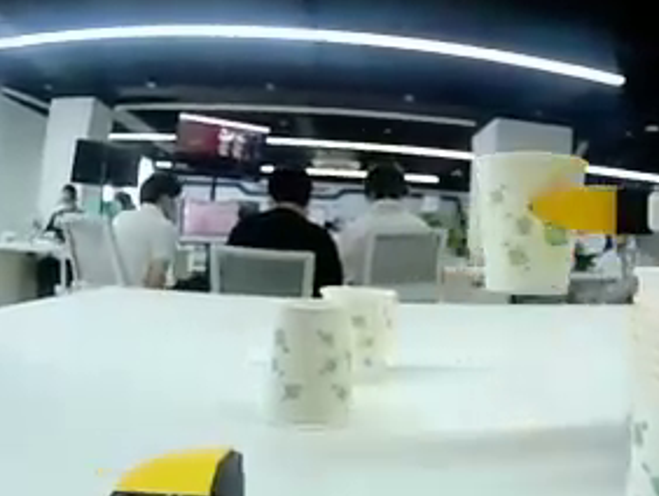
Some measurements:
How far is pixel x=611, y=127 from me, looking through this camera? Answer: 475.6 cm
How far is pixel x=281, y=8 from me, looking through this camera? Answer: 361.2 cm
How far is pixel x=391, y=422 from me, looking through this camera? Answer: 33.9 cm
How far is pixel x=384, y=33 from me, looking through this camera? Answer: 381.9 cm
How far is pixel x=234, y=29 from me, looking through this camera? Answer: 392.2 cm
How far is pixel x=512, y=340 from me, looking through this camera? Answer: 64.6 cm
